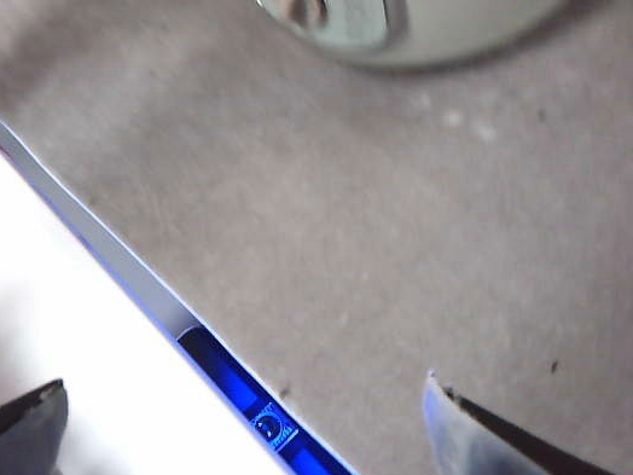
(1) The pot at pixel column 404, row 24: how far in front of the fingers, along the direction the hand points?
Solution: 0.236 m
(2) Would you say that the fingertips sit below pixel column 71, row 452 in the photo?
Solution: No
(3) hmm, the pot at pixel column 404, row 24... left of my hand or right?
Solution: Right
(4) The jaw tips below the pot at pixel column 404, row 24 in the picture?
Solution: Yes
